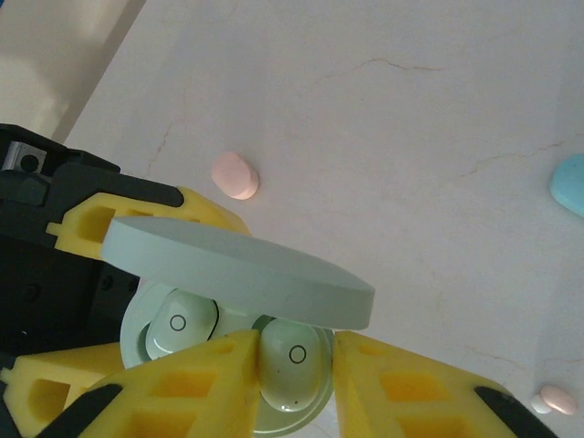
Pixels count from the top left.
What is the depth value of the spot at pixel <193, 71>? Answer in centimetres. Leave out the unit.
48.6
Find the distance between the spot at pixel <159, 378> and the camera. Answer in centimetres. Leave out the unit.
6.8
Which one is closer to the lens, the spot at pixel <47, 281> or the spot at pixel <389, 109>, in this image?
spot at pixel <47, 281>
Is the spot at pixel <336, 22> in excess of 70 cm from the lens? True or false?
false
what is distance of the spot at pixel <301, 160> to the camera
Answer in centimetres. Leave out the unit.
38.9
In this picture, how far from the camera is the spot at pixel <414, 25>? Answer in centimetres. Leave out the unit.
36.4
